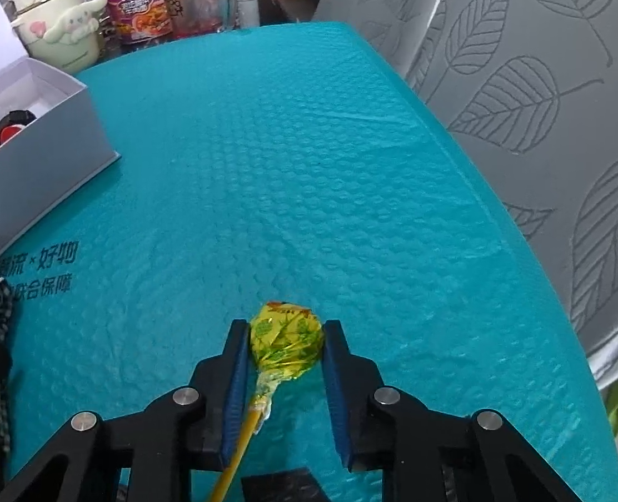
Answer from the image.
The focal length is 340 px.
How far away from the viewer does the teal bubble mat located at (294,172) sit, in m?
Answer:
0.179
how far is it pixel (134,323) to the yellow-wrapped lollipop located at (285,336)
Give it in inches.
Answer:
2.8
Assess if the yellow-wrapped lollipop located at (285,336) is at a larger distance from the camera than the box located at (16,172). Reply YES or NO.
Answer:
NO
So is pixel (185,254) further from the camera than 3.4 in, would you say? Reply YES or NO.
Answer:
YES
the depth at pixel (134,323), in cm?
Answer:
13.1
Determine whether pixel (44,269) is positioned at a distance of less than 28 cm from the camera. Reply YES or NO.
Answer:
YES
